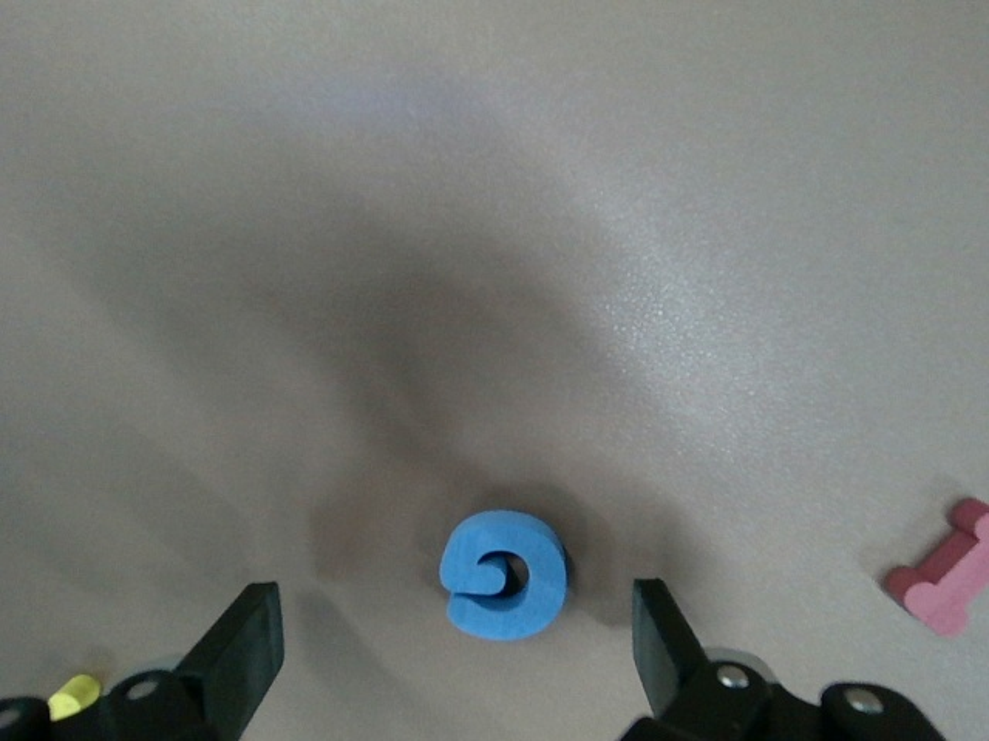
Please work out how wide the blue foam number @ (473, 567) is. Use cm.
3.0 cm.
